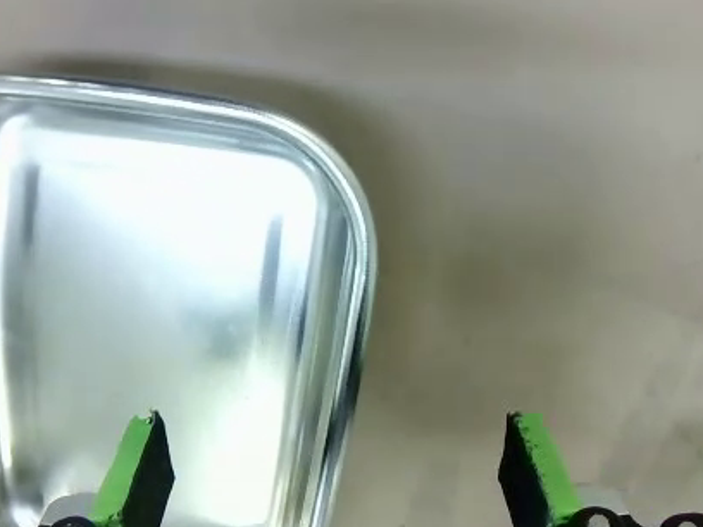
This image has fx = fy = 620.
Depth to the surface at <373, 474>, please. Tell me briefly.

It's about 19.1 cm away.

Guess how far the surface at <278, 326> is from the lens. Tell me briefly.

About 17.5 cm.

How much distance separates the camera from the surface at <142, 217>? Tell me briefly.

Somewhere near 16.8 cm.

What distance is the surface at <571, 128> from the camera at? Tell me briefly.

The surface at <571, 128> sits about 16.2 cm away.

